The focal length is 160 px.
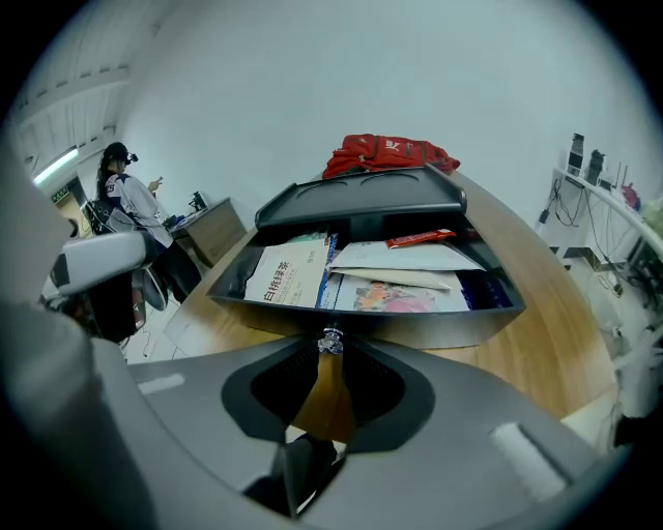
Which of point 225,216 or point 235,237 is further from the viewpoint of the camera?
point 235,237

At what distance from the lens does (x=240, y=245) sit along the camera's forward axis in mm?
316

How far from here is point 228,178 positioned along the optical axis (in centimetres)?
103.0

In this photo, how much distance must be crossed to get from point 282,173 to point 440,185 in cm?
103.1

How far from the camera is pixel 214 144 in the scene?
0.836 m

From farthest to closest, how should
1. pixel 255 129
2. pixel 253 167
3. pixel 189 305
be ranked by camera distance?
1. pixel 253 167
2. pixel 255 129
3. pixel 189 305

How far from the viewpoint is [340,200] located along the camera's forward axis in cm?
18.7

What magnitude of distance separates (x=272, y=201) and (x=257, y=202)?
111.3 cm

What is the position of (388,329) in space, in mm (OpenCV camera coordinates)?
(41, 49, 104)

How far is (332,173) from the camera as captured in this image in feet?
1.784

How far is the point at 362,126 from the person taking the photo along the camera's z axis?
653 millimetres

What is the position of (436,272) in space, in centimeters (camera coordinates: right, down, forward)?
(9.6, 1.1, 12.9)

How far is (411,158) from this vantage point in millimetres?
451

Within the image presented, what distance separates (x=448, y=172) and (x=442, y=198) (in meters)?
0.452

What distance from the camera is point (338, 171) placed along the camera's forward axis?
522mm

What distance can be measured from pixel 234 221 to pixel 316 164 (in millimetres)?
897

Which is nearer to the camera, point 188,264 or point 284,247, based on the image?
point 284,247
